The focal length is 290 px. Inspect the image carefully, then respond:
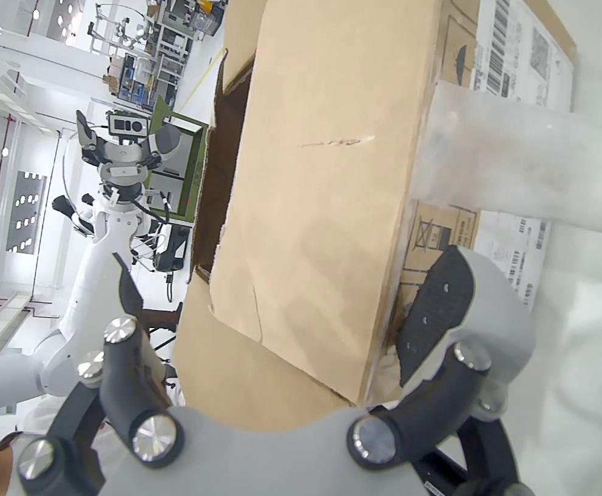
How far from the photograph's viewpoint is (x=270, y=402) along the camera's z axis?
0.183 meters

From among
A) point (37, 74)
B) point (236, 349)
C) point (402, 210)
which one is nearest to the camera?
point (402, 210)

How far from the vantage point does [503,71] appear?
0.135 m

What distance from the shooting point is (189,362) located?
32.0cm

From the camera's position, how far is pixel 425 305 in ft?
0.309

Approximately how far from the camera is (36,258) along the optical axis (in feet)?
16.764

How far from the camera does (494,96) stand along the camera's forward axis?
13.3cm

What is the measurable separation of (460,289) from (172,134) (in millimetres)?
470

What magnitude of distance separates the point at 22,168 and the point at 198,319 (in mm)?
7303

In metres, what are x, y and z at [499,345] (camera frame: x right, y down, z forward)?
(0.050, 0.025, 0.075)

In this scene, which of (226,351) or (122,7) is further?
(122,7)

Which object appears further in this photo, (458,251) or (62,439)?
(458,251)

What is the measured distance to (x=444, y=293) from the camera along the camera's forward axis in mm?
88

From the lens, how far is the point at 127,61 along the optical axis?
16.081 feet

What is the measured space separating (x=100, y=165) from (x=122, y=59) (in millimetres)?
6358

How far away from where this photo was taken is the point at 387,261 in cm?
11.3

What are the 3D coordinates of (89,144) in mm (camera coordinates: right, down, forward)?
(-302, -148, 377)

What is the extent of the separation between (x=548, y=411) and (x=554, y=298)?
76 mm

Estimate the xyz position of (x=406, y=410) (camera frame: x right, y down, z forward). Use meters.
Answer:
(0.023, 0.036, 0.066)

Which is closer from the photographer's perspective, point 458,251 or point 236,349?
point 458,251

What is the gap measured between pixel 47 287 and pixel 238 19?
6894 mm

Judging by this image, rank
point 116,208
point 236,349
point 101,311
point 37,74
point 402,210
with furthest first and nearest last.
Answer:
point 37,74
point 116,208
point 236,349
point 402,210
point 101,311

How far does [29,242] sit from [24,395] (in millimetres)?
6693
